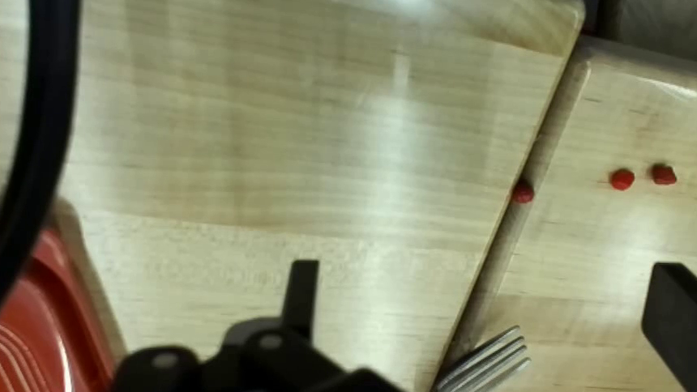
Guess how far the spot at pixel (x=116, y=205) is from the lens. 0.193m
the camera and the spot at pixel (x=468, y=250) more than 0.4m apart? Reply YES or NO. NO
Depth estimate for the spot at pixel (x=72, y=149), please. 0.183m
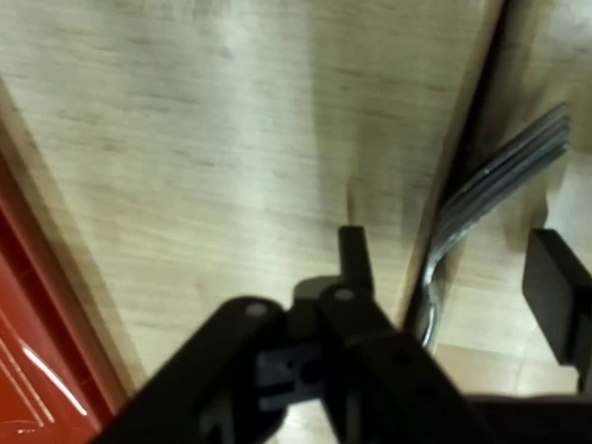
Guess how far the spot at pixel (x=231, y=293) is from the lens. 0.202m
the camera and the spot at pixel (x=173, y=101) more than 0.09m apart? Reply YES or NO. YES
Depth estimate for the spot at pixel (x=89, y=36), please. 0.155m
